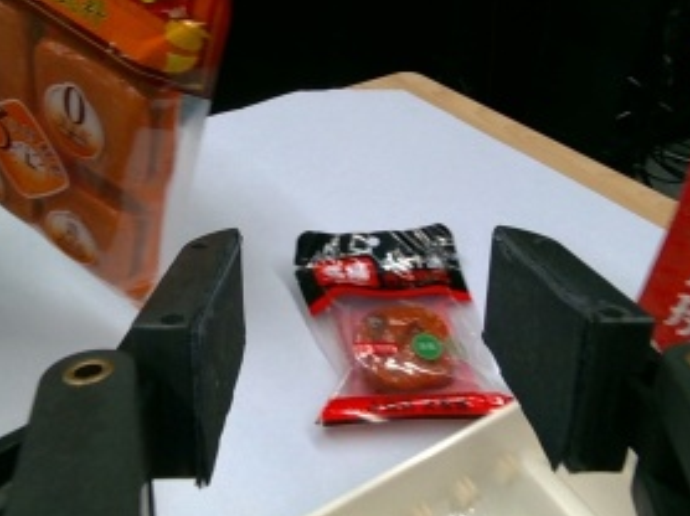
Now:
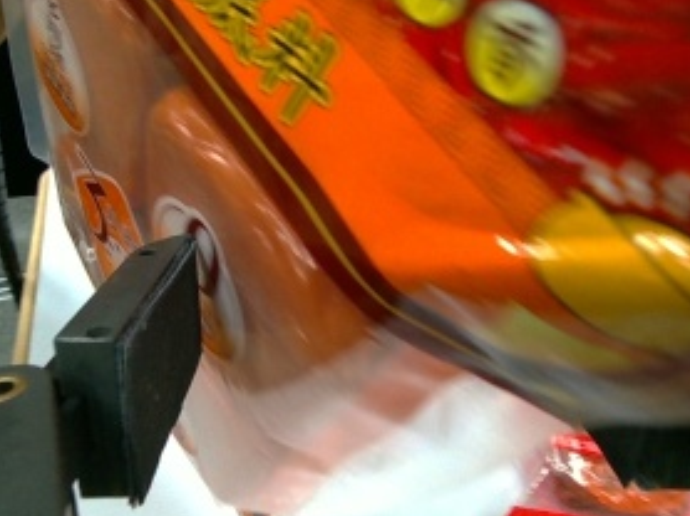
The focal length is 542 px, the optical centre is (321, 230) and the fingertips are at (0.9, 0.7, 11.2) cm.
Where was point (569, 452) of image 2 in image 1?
[368, 352]
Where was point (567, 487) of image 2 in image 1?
[369, 376]
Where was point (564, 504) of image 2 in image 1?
[369, 389]
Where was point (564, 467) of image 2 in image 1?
[364, 363]
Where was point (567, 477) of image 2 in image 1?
[367, 369]
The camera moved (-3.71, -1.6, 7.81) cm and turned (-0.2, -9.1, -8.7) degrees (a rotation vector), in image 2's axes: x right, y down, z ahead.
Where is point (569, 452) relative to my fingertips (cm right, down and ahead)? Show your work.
Match in image 1: (368, 352)
Lens distortion: small
With the camera's turn undone = (368, 352) rotated by (0.2, 9.1, 8.7) degrees = (437, 365)
Disparity in x = 437 - 569 = -132 px
Pixels from centre = 437 - 321 = 116 px
Depth = (focal length * move right - pixels from centre * move ahead) / disparity = (542 * (-3.71) - 116 * 7.81) / (-132) = (-2010.82 - 905.96) / (-132) = -2916.78 / (-132) = 22.1 cm
Right of the camera ≈ 10.2 cm
Down from the camera ≈ 9.2 cm
Offset = (right, down, depth) - fingertips = (10.2, 9.2, 22.1) - (0.9, 0.7, 11.2) = (9.3, 8.5, 10.9) cm
Between the fingers? no
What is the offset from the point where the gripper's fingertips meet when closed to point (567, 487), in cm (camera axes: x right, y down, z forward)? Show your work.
Match in image 1: (369, 376)
Lens distortion: small
With the camera's turn undone = (369, 376) rotated by (0.2, 9.1, 8.7) degrees = (434, 390)
Disparity in x = 434 - 567 = -133 px
Pixels from centre = 434 - 321 = 113 px
Depth = (focal length * move right - pixels from centre * move ahead) / disparity = (542 * (-3.71) - 113 * 7.81) / (-133) = (-2010.82 - 882.53) / (-133) = -2893.35 / (-133) = 21.8 cm
Right of the camera = (x - centre x) * depth / focal length = (567 - 321) * 21.8 / 542 = 9.9 cm
Down from the camera = (y - centre y) * depth / focal length = (487 - 230) * 21.8 / 542 = 10.3 cm
Offset = (right, down, depth) - fingertips = (9.9, 10.3, 21.8) - (0.9, 0.7, 11.2) = (9.0, 9.6, 10.6) cm
Between the fingers? no
